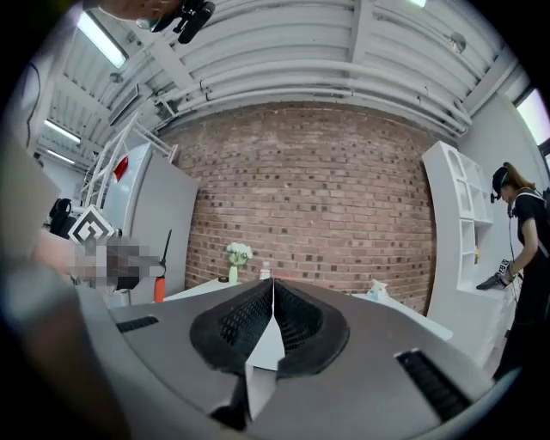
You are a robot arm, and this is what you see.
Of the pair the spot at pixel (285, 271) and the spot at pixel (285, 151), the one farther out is the spot at pixel (285, 151).
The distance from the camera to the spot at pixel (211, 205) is 103 cm.
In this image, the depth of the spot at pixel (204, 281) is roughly 92 cm.
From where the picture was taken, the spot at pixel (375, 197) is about 85 cm away.
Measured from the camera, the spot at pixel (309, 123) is 104 cm away.
